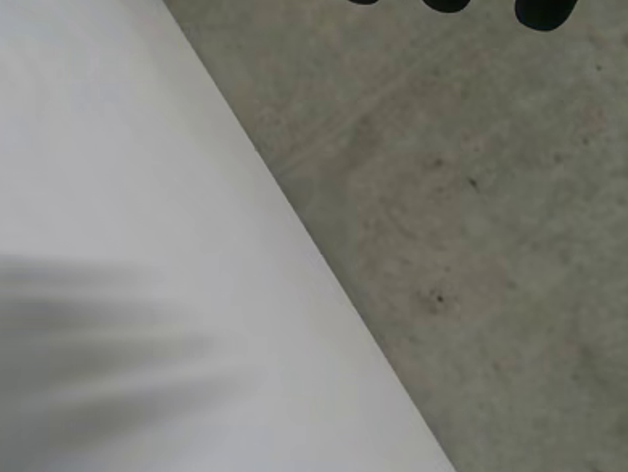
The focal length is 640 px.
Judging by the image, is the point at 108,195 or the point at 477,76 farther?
the point at 477,76

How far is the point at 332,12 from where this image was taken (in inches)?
27.83

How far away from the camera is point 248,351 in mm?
374

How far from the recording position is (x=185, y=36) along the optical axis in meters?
0.77

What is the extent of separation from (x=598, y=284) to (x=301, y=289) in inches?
10.55

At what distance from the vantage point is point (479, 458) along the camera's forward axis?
615 mm

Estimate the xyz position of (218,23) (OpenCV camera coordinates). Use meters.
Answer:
(-0.116, -0.258, 0.757)

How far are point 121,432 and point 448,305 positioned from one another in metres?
0.45

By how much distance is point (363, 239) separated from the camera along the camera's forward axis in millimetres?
672

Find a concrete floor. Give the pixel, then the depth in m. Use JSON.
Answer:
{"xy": [511, 245], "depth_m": 0.622}

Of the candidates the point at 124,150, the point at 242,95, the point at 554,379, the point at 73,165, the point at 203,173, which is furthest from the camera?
the point at 242,95

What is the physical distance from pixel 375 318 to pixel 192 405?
0.39 m

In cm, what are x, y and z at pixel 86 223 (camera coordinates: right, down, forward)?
(-11.2, -0.6, 30.4)

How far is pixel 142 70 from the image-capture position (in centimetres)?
53.2

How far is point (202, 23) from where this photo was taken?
0.77 meters

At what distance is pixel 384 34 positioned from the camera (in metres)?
0.68

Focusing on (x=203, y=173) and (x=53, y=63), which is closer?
(x=53, y=63)

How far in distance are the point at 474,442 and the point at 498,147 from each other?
282 mm
